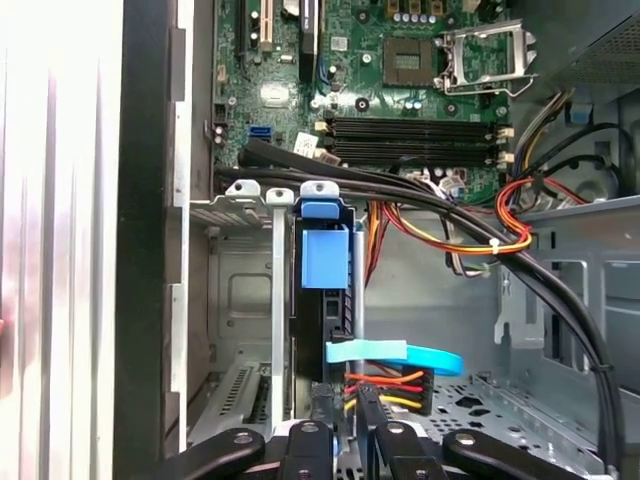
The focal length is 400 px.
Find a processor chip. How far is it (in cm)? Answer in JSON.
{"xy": [407, 59], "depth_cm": 32.9}
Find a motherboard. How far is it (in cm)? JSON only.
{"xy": [310, 70], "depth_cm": 28.0}
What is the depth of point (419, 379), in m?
0.188
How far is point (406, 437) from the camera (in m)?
0.108
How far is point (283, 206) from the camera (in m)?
0.181
